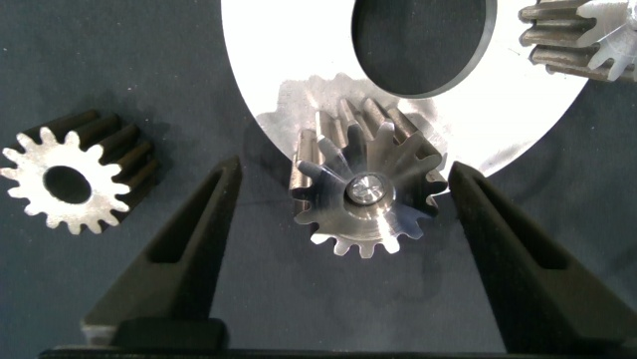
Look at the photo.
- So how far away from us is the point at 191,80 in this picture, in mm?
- 120 millimeters
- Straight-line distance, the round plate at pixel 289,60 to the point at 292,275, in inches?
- 4.1 inches
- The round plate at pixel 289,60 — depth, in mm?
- 115 millimeters
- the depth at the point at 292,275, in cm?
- 16.3 centimeters
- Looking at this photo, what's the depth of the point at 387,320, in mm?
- 180 millimeters
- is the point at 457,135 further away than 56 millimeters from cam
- yes
